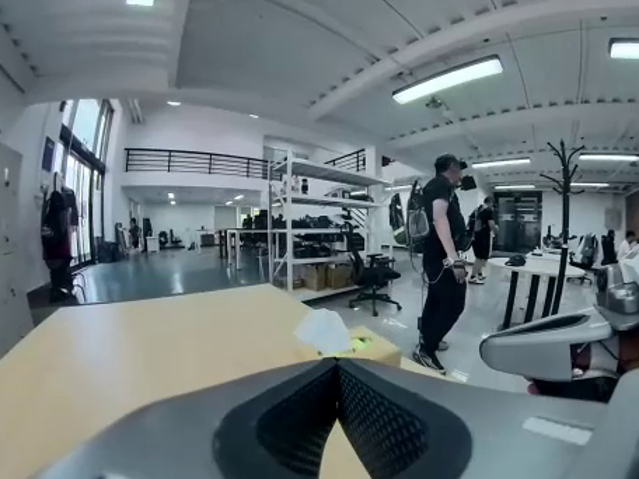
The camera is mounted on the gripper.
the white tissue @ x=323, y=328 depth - 36.4 centimetres.
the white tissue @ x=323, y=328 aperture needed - 9.5 centimetres.
